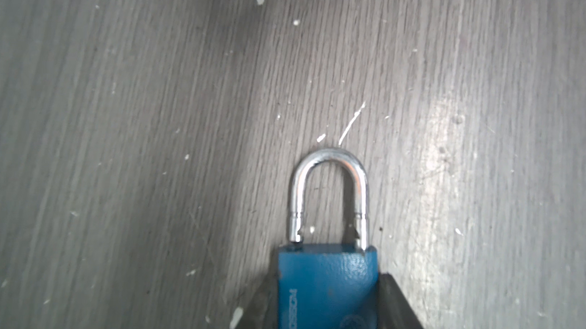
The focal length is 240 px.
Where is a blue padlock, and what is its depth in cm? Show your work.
Location: (328, 275)
Edge pixels: (278, 255), (376, 256)
Apparent size = sqrt((376 - 278)**2 + (256 - 255)**2) = 98 px
Physical size ~ 3.6 cm
Distance from the camera = focal length * physical size / apparent size = 240 * 3.6 / 98 = 8.8 cm
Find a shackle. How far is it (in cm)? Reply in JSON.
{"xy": [330, 154], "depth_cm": 10.3}
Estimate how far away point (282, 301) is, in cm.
8.5
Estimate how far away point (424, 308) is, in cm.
9.9
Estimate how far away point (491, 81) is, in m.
0.109
